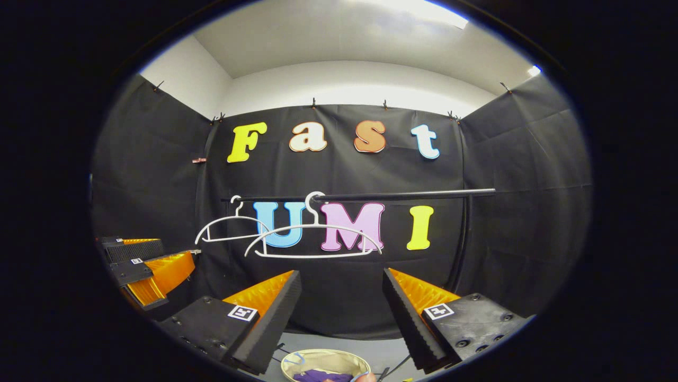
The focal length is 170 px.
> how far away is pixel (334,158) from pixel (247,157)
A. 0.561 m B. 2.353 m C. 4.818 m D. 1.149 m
A
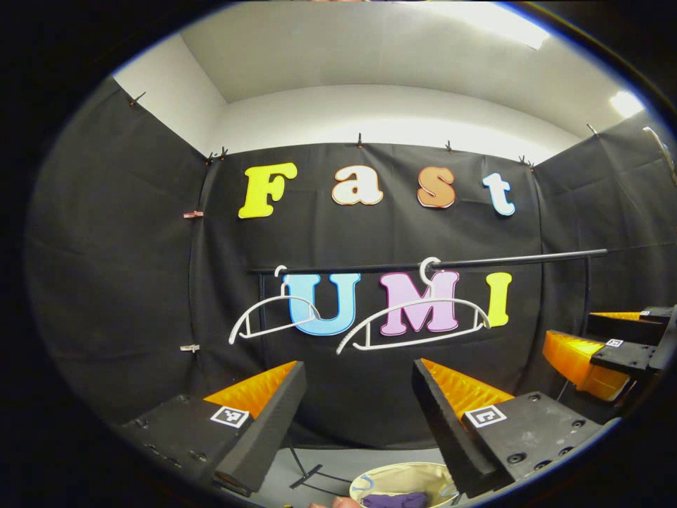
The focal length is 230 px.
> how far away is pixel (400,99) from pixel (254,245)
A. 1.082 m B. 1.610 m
B
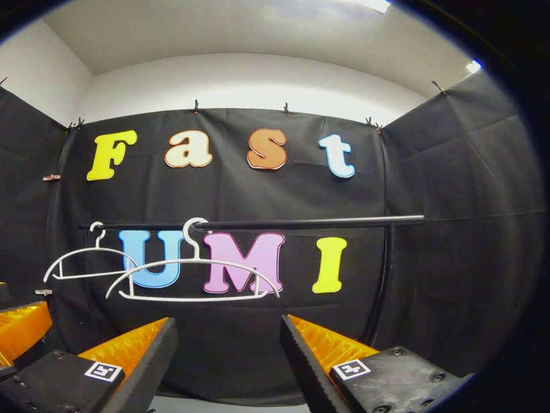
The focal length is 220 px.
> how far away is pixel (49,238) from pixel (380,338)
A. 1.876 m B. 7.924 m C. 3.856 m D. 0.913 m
A
